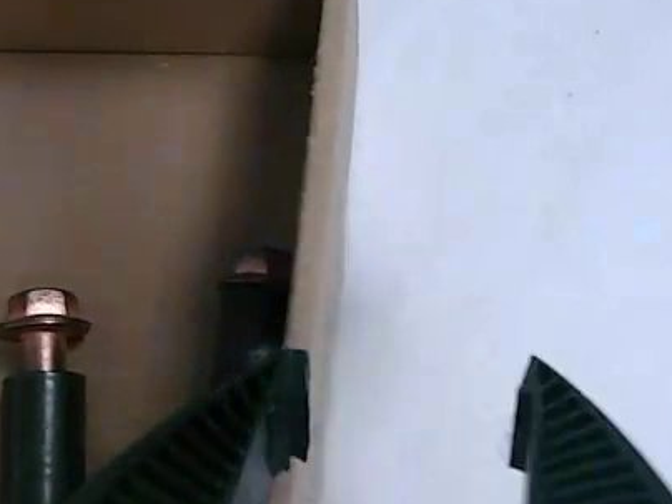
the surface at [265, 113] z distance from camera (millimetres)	248
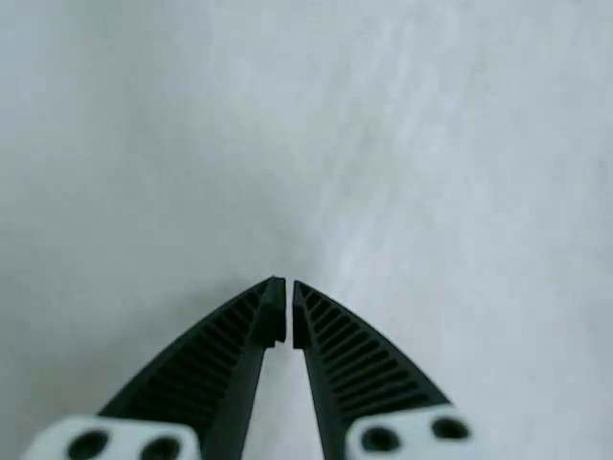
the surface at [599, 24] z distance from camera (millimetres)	131
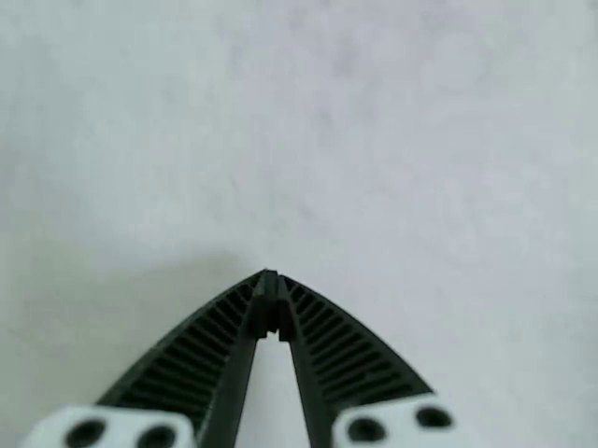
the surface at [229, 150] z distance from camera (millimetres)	151
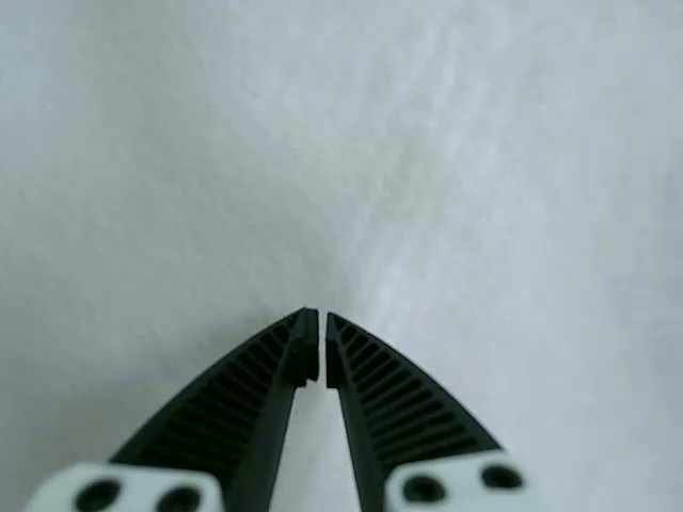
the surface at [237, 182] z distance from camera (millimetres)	143
